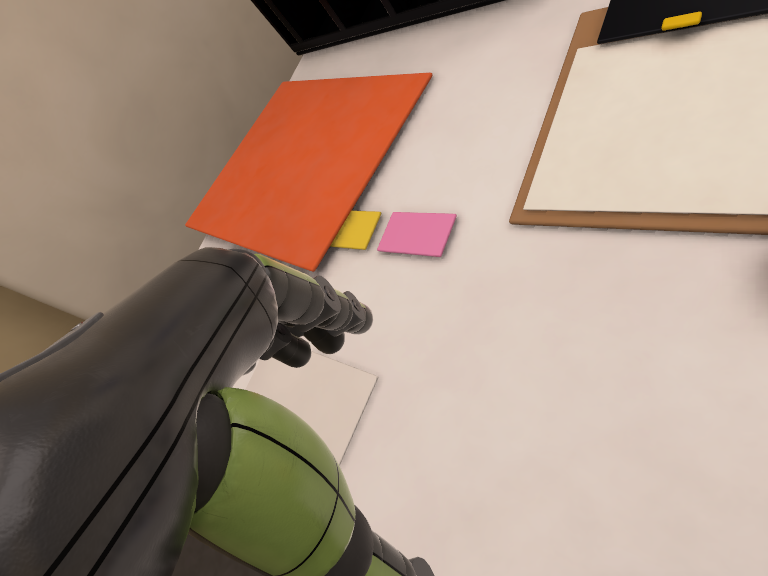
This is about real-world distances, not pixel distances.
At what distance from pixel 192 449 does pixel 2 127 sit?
5.199ft

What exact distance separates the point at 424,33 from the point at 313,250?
0.430 meters

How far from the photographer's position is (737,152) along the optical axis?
17.72 inches

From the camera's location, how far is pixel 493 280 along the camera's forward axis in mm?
542

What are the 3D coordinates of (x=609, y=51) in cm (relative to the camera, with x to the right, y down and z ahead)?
(26.5, -27.8, 58.5)

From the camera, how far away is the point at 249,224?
0.827 m

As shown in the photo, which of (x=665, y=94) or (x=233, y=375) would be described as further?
(x=665, y=94)

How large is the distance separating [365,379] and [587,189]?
31.6 centimetres

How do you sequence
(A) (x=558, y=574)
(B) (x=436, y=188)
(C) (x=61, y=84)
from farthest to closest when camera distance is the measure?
1. (C) (x=61, y=84)
2. (B) (x=436, y=188)
3. (A) (x=558, y=574)

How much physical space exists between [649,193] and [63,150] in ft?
4.898

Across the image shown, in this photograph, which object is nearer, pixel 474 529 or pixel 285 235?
pixel 474 529

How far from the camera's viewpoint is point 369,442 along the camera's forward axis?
53.4 centimetres

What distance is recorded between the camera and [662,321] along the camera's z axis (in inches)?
16.96

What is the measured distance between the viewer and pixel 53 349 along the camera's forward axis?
8.9 centimetres

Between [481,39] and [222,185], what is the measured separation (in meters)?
0.525

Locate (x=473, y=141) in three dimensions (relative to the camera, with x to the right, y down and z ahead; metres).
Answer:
(0.118, -0.193, 0.656)

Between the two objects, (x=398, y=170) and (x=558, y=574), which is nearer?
(x=558, y=574)

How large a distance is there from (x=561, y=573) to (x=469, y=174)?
0.442 m

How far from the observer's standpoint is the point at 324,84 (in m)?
0.921

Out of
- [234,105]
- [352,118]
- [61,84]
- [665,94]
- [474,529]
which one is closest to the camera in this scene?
[474,529]

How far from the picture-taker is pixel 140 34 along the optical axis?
150.5 cm

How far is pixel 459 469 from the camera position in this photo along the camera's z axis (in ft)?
1.536

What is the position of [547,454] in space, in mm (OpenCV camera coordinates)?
(142, 145, 432)
